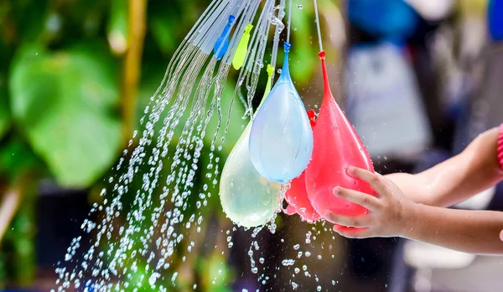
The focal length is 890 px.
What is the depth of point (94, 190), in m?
1.990
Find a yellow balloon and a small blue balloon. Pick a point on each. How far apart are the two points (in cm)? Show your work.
Yellow balloon: pixel (241, 49), depth ≈ 114.1 cm
Small blue balloon: pixel (281, 132), depth ≈ 108.2 cm
Gap across the image ≈ 11.7 cm
Depth gap = 114.1 - 108.2 = 5.9 cm
Distance = sqrt(gap across the image^2 + depth gap^2) = sqrt(11.7^2 + 5.9^2) = 13.1 cm
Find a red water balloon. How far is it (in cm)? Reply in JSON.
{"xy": [335, 159], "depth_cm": 108.5}
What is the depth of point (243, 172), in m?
1.177
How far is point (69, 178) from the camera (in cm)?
191.1
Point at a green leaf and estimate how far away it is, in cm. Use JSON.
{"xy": [68, 110], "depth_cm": 196.0}
